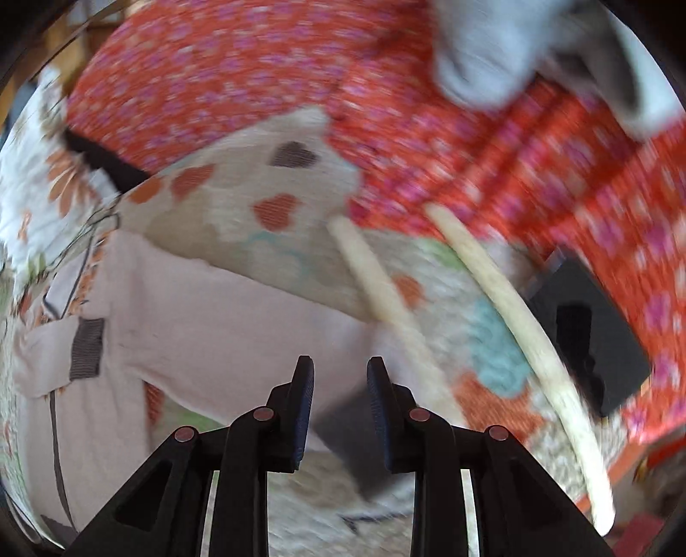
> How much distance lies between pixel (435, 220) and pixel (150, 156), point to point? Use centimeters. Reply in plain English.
The real-world distance between pixel (435, 220) and pixel (150, 156) is approximately 53.6 centimeters.
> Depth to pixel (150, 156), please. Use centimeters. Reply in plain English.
Pixel (150, 156) is at a depth of 37.6 centimeters.
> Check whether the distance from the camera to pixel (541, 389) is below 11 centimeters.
No.
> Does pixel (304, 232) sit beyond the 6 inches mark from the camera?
Yes.
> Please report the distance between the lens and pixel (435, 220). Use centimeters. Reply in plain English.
Pixel (435, 220) is at a depth of 23.5 centimeters.
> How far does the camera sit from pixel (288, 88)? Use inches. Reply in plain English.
From where the picture was taken, pixel (288, 88) is about 15.2 inches away.
